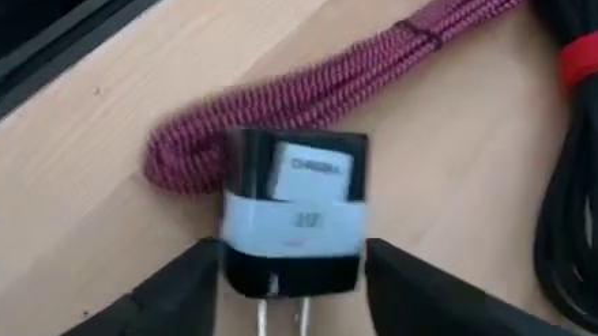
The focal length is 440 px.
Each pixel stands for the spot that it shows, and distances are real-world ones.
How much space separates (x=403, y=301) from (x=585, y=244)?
81 millimetres

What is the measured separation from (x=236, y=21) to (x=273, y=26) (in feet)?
0.04

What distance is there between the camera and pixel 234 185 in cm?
10.4

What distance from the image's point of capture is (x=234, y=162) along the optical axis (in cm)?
10.6

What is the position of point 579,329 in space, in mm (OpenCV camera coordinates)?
(81, 47, 137)

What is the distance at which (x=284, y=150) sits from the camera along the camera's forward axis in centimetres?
10.2

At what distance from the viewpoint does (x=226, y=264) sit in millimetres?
104

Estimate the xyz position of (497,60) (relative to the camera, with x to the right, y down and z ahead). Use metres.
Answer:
(0.073, -0.040, 0.174)

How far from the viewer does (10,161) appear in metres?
0.13

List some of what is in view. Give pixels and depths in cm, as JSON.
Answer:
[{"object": "white-and-black block", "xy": [294, 233], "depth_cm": 10.2}]

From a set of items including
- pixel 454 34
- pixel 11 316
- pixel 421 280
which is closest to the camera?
pixel 421 280

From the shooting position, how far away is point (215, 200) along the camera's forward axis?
13.3cm

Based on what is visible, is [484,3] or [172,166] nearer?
[172,166]

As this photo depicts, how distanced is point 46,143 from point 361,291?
107 millimetres

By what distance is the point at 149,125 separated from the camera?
0.456 ft

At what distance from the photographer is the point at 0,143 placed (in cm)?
12.7

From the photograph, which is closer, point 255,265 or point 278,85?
point 255,265

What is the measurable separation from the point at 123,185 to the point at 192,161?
0.02 meters
